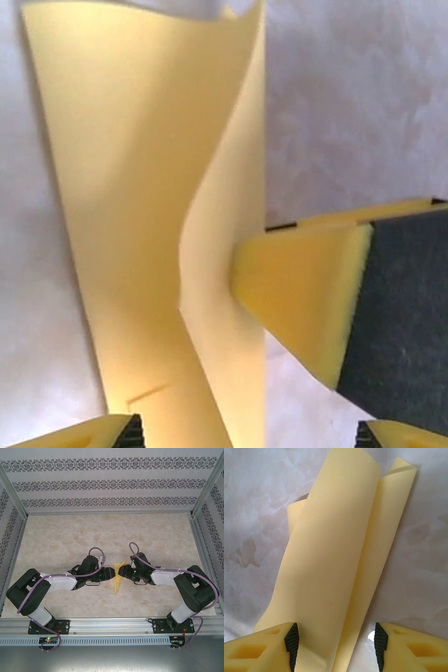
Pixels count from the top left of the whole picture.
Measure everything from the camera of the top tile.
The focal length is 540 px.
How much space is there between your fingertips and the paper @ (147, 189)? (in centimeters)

7.9

